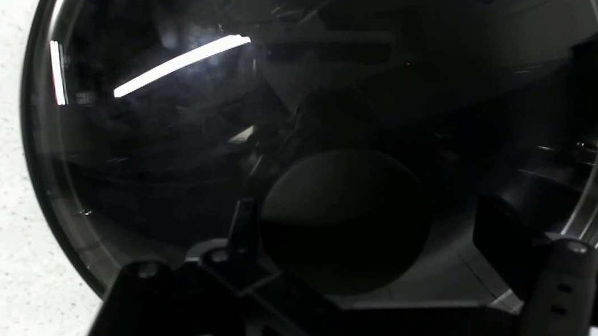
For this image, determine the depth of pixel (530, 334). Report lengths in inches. 3.1 in
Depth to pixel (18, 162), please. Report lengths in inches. 10.1 in
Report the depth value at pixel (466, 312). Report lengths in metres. 0.091 m
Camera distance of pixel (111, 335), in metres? 0.083 m
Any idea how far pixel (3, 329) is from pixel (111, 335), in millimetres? 303 mm
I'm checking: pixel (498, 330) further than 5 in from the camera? no
